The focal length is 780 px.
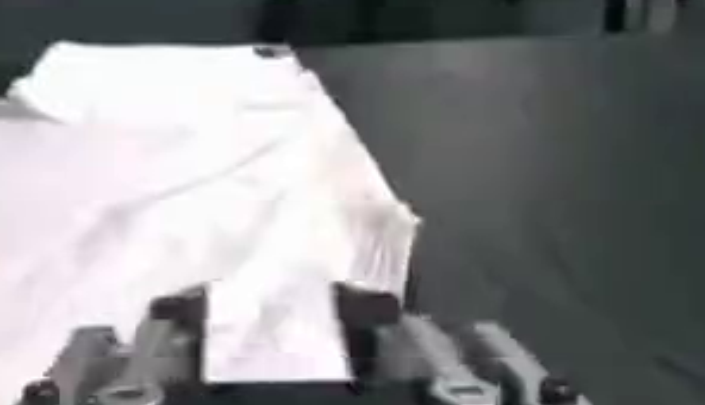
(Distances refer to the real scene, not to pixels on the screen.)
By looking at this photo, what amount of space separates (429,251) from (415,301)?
3.5 centimetres

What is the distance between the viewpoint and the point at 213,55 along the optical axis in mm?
556

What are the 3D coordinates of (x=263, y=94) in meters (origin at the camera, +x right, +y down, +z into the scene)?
(-0.058, -0.069, 0.491)

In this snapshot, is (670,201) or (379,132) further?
(379,132)

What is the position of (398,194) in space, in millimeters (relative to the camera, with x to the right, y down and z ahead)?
(21, -5, 384)

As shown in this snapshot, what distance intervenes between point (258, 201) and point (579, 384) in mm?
166

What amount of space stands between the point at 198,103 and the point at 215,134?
0.159 ft

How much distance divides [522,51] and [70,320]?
1.201ft

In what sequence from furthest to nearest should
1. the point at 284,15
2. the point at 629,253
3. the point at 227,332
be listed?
1. the point at 284,15
2. the point at 629,253
3. the point at 227,332

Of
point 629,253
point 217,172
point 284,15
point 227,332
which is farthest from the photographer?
point 284,15

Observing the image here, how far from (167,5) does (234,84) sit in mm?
3414

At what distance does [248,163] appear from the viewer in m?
0.410

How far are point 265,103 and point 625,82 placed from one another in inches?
8.57

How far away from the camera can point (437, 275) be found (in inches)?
12.91

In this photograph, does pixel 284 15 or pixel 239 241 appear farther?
pixel 284 15

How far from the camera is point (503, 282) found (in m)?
0.323

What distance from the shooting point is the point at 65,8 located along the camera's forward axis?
3.714 meters

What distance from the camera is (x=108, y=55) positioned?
56.7 centimetres

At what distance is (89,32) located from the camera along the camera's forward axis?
336.3cm

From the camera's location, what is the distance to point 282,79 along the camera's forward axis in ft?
1.670

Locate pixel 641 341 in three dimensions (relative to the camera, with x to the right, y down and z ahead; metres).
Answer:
(0.099, 0.047, 0.293)

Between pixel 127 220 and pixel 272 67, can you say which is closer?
pixel 127 220

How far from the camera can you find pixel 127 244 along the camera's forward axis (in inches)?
13.54
